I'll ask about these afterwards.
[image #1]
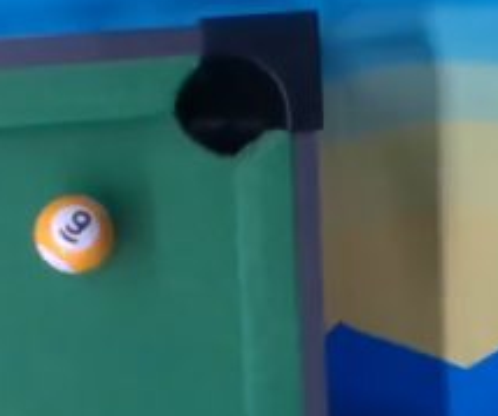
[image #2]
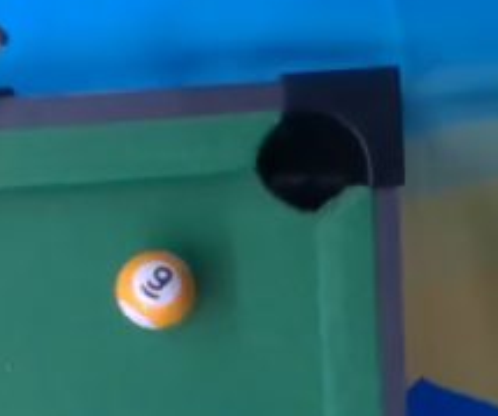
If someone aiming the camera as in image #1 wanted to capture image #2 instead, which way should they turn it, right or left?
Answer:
left
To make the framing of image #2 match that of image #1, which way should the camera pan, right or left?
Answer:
right
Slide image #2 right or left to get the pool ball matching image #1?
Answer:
left
